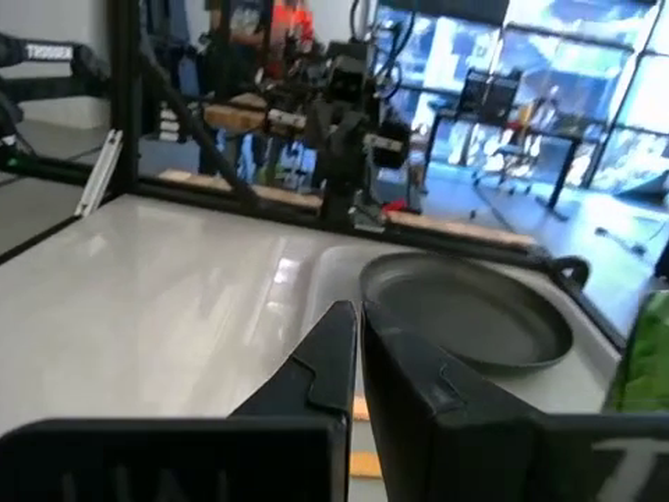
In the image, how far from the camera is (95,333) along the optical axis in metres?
0.422

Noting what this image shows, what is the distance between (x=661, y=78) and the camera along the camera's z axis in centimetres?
391.8

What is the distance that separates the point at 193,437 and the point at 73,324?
1.528 ft

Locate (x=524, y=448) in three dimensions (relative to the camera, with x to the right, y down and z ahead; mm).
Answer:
(16, 16, 38)

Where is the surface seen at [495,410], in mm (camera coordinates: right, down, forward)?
(21, 21, 59)

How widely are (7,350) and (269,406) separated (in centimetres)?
42.5

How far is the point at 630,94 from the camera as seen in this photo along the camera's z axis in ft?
12.974

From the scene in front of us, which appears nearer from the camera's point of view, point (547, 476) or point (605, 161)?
point (547, 476)

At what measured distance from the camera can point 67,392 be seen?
1.152 ft

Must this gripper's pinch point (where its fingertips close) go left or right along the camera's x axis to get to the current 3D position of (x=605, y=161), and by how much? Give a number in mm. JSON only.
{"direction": "right", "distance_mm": 2429}

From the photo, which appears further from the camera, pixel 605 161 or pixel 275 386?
pixel 605 161

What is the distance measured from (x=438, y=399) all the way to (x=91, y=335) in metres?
0.436

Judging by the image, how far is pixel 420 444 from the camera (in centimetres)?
6.3

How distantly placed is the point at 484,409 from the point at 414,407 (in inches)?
0.40

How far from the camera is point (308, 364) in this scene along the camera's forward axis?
7.3 centimetres

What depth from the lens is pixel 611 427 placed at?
3.6 centimetres

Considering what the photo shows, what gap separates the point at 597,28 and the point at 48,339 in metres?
4.633

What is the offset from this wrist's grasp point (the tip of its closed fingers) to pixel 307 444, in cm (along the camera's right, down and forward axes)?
(-1.0, -0.4, -7.4)

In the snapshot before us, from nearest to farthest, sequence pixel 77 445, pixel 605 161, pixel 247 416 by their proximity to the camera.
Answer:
pixel 77 445
pixel 247 416
pixel 605 161

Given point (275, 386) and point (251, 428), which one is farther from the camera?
point (275, 386)

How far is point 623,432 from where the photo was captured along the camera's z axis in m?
0.036

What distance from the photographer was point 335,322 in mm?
91

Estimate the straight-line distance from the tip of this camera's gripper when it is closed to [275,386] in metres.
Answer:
0.046

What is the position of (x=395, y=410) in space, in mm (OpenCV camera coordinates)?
(10, 26, 75)

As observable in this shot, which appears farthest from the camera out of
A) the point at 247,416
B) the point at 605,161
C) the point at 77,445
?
the point at 605,161
